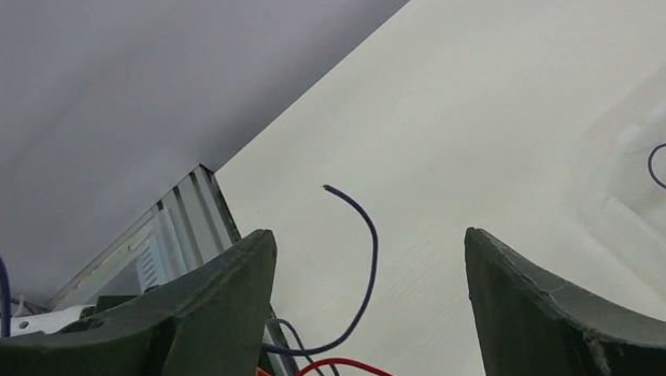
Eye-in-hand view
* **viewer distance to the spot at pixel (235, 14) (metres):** 0.545
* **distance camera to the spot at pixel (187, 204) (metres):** 0.607
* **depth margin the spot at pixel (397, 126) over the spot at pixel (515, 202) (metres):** 0.113
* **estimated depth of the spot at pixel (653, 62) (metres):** 0.358
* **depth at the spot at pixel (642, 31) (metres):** 0.377
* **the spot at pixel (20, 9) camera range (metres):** 0.463
